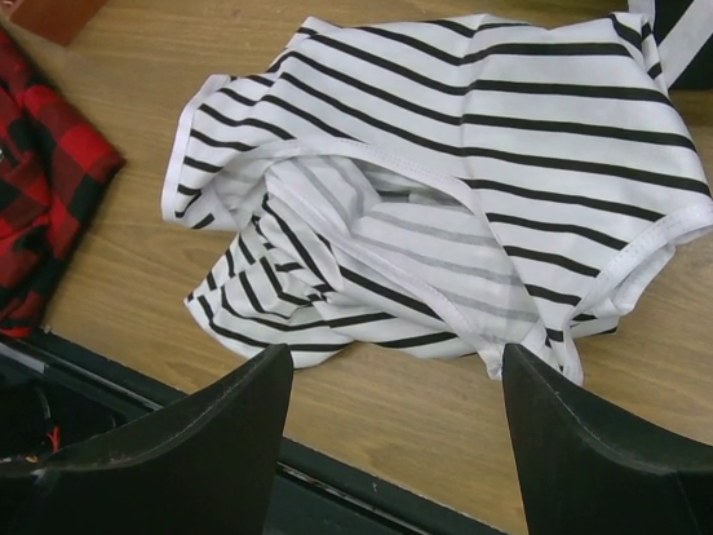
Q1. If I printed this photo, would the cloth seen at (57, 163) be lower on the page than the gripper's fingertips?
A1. No.

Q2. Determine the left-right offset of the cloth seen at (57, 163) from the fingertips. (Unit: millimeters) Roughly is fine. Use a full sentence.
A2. To be in line with the cloth seen at (57, 163), the fingertips should slide 300 mm to the left.

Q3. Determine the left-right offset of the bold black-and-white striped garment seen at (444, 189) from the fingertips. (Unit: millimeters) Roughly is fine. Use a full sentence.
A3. To be in line with the bold black-and-white striped garment seen at (444, 189), the fingertips should slide 25 mm to the right.

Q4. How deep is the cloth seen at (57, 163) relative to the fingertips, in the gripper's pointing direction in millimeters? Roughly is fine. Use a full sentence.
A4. Along where the gripper points, the separation between its tips and the cloth seen at (57, 163) is 283 mm.

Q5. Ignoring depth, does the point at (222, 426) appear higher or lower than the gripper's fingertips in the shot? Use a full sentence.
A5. In the shot, the point at (222, 426) appears lower than the gripper's fingertips.

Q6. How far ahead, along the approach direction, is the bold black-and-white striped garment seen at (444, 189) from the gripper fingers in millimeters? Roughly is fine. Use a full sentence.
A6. The gripper's remaining advance to be level with the bold black-and-white striped garment seen at (444, 189) is 158 mm.

